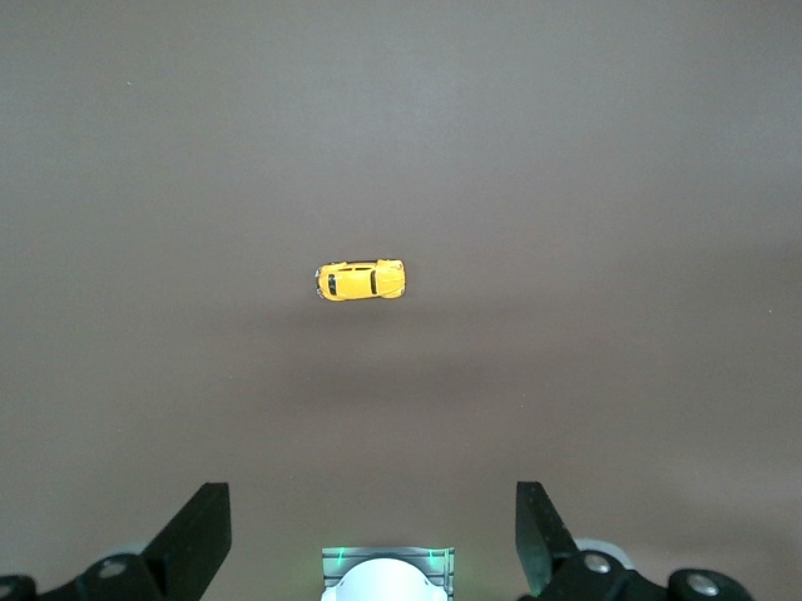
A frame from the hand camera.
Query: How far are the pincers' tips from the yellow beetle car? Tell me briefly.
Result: Close to 43.5 centimeters.
